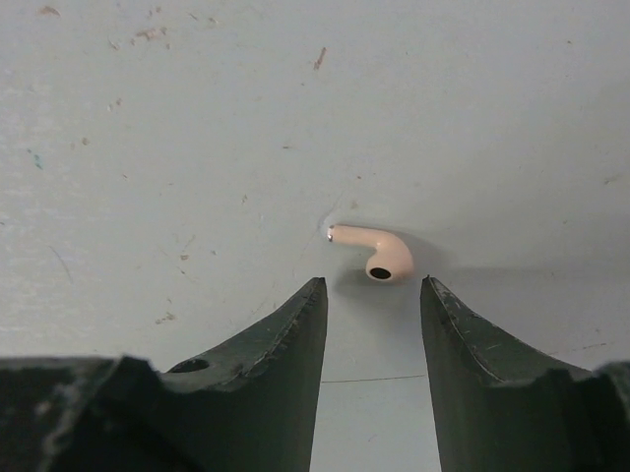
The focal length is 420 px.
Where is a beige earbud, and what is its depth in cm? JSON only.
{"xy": [390, 267], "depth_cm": 15.0}
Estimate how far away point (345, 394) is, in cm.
17.0
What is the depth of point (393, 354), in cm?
16.5
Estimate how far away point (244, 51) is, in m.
0.14
